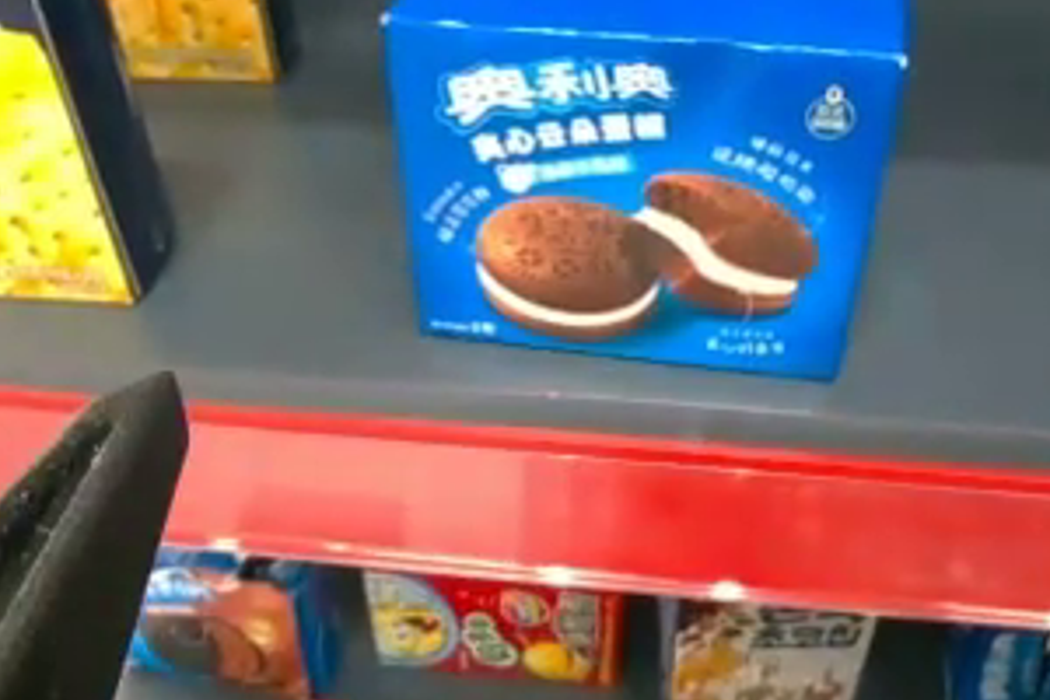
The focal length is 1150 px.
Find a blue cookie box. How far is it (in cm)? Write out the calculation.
Pixel: (635, 33)
Edge pixels: (390, 84), (894, 137)
Span in the image = √((894 - 390)² + (137 - 84)²) = 507 px
Actual span ≈ 10.9 cm
Distance from the camera = focal length · actual span / span in the image = 1150 · 10.9 / 507 = 24.7 cm
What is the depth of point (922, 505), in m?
0.279
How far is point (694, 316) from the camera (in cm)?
28.3
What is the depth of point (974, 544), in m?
0.281
